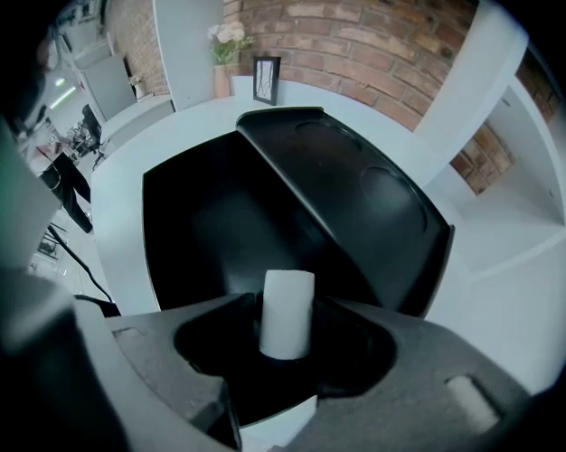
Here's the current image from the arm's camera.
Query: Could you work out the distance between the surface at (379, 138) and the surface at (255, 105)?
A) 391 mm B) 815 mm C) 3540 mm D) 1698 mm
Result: A
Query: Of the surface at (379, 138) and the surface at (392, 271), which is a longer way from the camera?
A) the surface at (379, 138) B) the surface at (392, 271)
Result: A
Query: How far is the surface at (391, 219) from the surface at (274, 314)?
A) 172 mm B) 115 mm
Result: B
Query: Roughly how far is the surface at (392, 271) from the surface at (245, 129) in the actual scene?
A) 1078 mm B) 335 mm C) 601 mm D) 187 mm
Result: D
